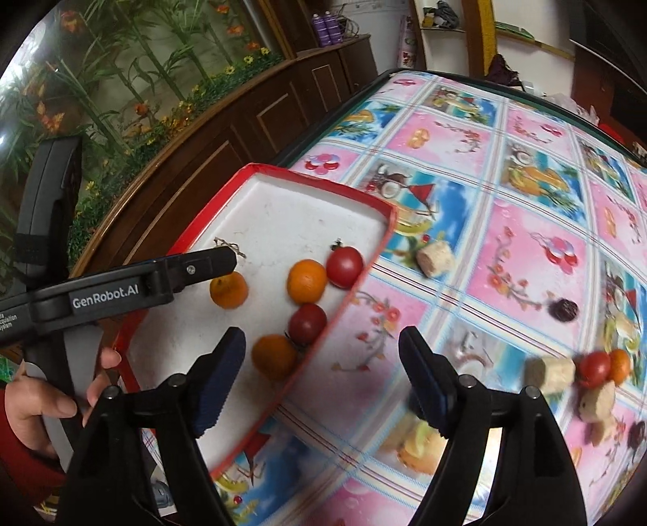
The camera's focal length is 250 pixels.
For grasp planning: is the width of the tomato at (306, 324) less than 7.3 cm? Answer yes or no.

yes

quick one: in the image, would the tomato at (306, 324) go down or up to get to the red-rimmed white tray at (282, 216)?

up

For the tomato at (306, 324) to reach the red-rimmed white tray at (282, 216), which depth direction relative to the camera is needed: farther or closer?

farther

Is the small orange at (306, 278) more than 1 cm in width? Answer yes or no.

yes

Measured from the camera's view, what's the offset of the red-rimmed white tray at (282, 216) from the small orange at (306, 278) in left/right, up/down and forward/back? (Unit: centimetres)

left 3.1, up 6.3, forward 8.0

